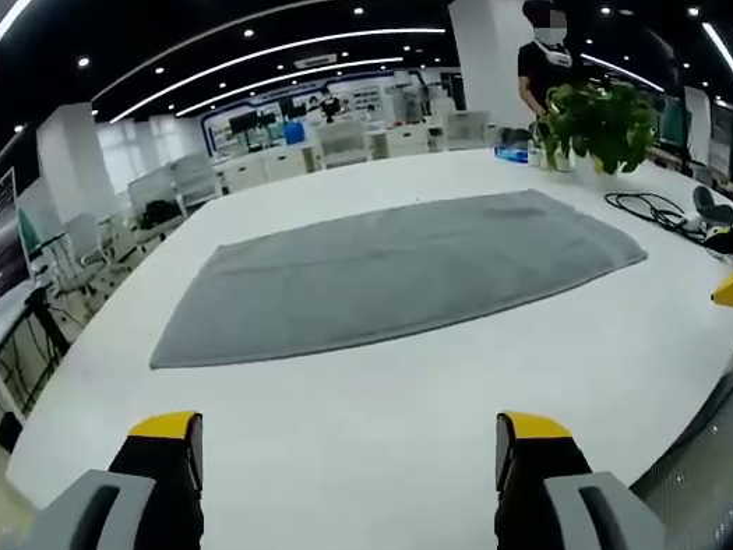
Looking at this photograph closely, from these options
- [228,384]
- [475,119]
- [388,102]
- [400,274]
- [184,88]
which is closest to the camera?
[228,384]

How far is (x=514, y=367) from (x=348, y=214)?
45.3cm

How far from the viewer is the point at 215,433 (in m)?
0.198

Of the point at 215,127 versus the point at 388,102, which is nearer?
the point at 388,102

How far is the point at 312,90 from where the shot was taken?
5.543m

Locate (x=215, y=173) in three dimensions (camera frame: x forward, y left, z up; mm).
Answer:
(2436, 1421, 968)

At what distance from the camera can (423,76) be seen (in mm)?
5699

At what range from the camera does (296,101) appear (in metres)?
5.500

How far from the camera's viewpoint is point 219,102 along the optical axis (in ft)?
17.338

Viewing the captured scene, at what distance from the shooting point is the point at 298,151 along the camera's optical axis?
2.514 m

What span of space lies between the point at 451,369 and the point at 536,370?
75 millimetres

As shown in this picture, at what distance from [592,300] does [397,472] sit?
27.5 centimetres

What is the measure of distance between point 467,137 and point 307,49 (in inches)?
174.18

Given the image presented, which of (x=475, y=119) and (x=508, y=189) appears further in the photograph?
(x=475, y=119)

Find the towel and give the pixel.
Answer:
(400, 274)

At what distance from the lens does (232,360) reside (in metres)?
0.273

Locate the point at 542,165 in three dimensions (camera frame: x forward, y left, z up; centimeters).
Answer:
(77.6, -55.7, 35.2)

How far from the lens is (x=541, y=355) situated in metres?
0.221
